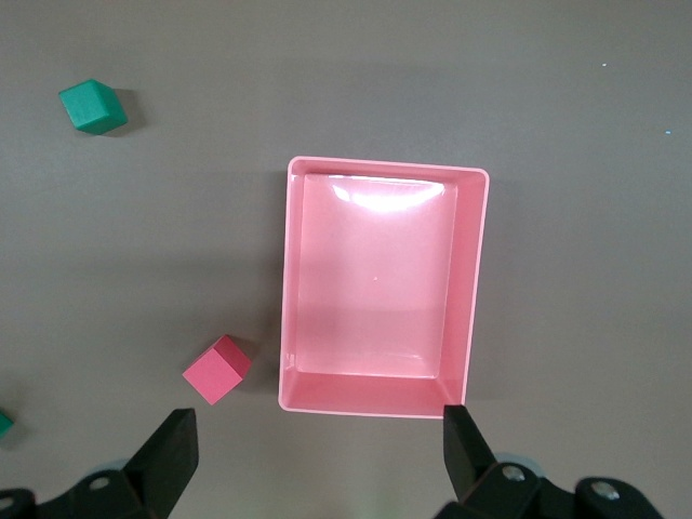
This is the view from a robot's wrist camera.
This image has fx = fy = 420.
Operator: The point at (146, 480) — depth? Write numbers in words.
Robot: one hundred fourteen millimetres
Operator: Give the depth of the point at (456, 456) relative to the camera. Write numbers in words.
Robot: one hundred thirty-two millimetres
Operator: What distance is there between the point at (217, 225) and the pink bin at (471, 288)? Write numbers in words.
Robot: three hundred sixty-two millimetres
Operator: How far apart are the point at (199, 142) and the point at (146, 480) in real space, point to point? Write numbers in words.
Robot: five hundred forty-three millimetres
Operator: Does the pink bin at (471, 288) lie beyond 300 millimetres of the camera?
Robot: yes
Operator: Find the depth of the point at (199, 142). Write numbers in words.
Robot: five hundred eighty-three millimetres
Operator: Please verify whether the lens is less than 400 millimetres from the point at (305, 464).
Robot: no
